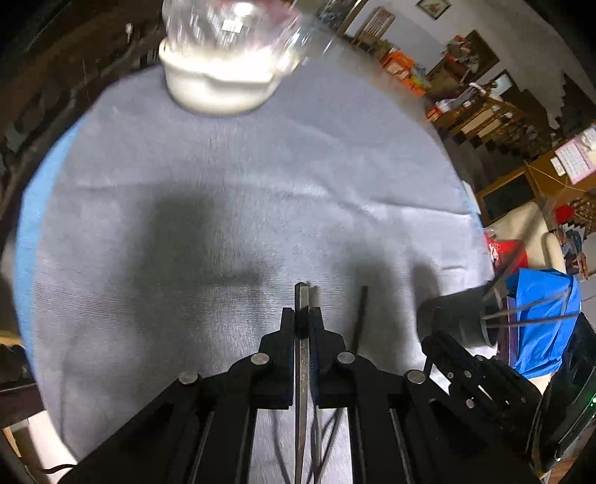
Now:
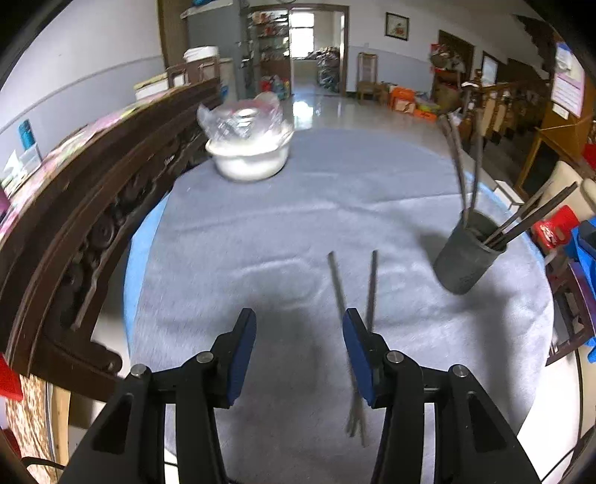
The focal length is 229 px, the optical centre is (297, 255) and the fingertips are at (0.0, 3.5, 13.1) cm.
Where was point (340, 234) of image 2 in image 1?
[325, 249]
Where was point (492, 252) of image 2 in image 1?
[486, 342]
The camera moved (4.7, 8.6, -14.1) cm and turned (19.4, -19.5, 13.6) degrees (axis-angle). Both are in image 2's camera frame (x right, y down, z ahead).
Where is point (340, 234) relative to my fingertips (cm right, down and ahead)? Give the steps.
Match in image 1: (325, 249)
Lens distortion: small
Without the rotation = (325, 249) rotated by (-19.4, 19.5, -13.6) degrees = (422, 315)
Parallax in x = 422 - 340 = 82 px
Pixels from centre = 422 - 297 = 125 px
Depth = (focal length * move right - pixels from centre * move ahead) / parallax = (229 * 4.7 - 125 * (-14.1)) / 82 = (1076.3 - (-1762.5)) / 82 = 2838.8 / 82 = 34.6 cm
Right of the camera = (x - centre x) * depth / focal length = (340 - 297) * 34.6 / 229 = 6.5 cm
Down from the camera = (y - centre y) * depth / focal length = (234 - 255) * 34.6 / 229 = -3.2 cm
Offset = (right, down, depth) - fingertips = (6.5, -3.2, 34.6) - (0.0, 3.5, 13.1) = (6.5, -6.7, 21.5) cm
Between the fingers? no
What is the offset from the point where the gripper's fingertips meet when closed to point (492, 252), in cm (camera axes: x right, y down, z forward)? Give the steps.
Match in image 1: (486, 342)
Lens distortion: too large to triangulate
Depth ≈ 19.8 cm
Right of the camera ≈ 23.1 cm
Down from the camera ≈ -0.4 cm
Offset = (right, down, depth) - fingertips = (23.1, -0.4, 19.8) - (0.0, 3.5, 13.1) = (23.1, -3.9, 6.7) cm
Between the fingers? no
